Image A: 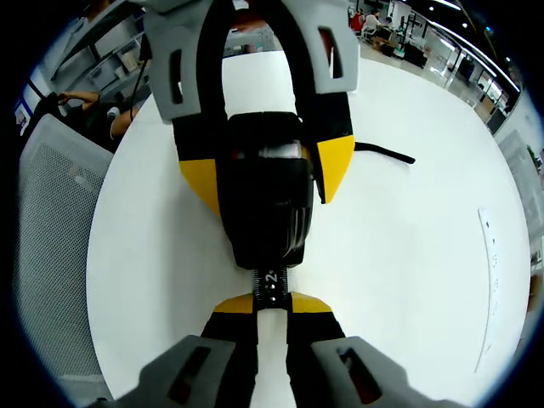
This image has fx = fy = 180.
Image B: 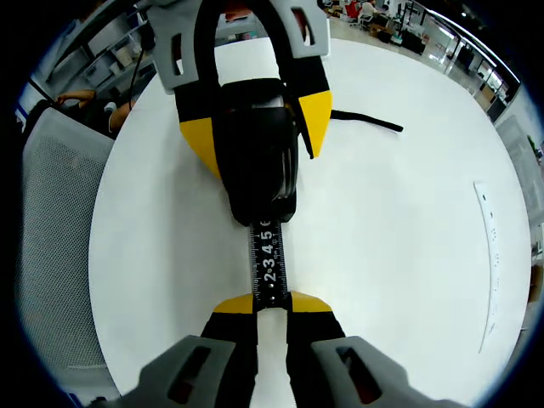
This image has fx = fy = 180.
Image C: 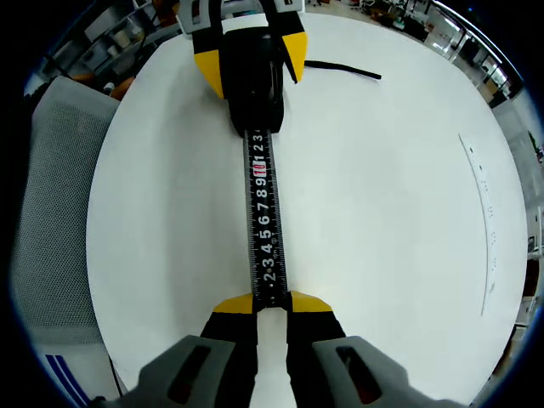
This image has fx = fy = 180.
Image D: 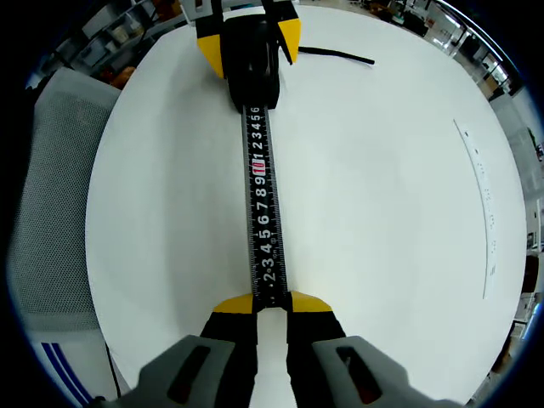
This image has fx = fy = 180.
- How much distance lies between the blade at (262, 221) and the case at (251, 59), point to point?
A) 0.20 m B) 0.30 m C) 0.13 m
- C)
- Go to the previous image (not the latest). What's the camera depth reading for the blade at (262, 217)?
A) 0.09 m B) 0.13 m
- B)
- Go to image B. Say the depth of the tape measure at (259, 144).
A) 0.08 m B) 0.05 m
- A)
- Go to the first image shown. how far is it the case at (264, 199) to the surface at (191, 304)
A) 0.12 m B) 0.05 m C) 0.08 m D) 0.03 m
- A)
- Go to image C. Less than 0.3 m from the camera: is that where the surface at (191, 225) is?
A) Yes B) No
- A)
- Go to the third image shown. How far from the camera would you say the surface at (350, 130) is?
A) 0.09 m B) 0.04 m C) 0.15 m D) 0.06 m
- C)
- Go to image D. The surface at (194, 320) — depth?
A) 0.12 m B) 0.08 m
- A)
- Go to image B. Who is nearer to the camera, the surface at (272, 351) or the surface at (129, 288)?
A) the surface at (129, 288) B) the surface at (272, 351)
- B)
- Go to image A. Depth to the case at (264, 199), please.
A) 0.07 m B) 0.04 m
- A)
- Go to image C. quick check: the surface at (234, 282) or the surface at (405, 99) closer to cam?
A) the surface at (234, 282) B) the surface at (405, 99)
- A)
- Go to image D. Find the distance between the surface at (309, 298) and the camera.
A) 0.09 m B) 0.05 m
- A)
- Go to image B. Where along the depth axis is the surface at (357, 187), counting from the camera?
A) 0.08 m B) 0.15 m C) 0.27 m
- B)
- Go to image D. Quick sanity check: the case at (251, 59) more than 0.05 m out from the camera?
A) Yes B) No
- A)
